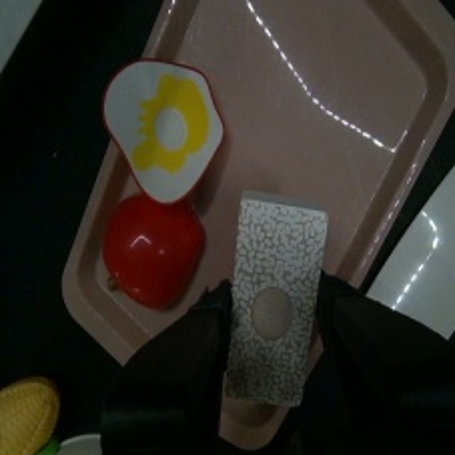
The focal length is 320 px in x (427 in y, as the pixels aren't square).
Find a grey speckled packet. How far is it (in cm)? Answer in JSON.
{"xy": [273, 295], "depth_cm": 12.7}
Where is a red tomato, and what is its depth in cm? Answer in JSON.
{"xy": [151, 243], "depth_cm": 17.9}
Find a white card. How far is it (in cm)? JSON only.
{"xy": [445, 231], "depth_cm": 20.2}
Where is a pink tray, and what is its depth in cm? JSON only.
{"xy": [341, 119], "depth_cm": 19.8}
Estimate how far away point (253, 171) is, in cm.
20.5
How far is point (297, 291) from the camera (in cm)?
12.9
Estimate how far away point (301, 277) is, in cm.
12.8
